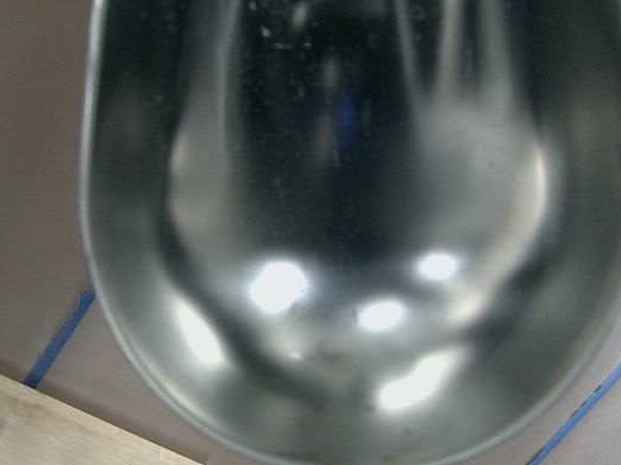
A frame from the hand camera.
Query: What distance is there between point (528, 305) and point (150, 297)?
1) 29.3 centimeters 2) 13.7 centimeters 3) 6.4 centimeters
Result: 3
Query: dist point (615, 411) to point (565, 366)?
1) 89.3 centimeters 2) 48.2 centimeters
Result: 2
Query: Can you tell how far point (333, 342) is from the camera?
1) 18.4 centimeters 2) 38.2 centimeters 3) 4.3 centimeters 4) 8.9 centimeters
Result: 4
Query: From this vantage point, how far off is point (615, 411)?
1) 49.0 centimeters 2) 97.4 centimeters
Result: 1
